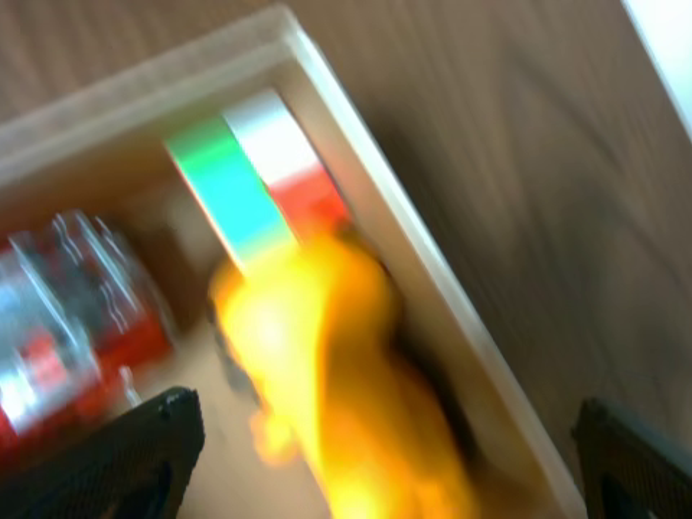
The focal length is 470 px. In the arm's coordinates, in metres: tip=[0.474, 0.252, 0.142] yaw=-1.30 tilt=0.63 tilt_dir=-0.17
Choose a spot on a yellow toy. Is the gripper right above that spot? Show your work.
Yellow toy: pixel (307, 316)
Where the gripper would land: (322, 383)
Error right in the image ≈ -0.006 m
Error up in the image ≈ 0.023 m
Image right, in the arm's axes = (cos(yaw), sin(yaw)) = (cos(-1.30), sin(-1.30)) = (0.267, -0.964)
Image up, in the arm's axes = (-sin(yaw), cos(yaw)) = (0.964, 0.267)
Move = error right × image right + error up × image up = -0.006 × (0.267, -0.964) + 0.023 × (0.964, 0.267) = (0.021, 0.012) m
Goal = tip + move = (0.474, 0.252) + (0.021, 0.012) = (0.495, 0.264) m
Length of the move = √(0.021² + 0.012²) = 0.024 m
Lined up (within 0.02 m)? 0.024 ≥ 0.02, so no
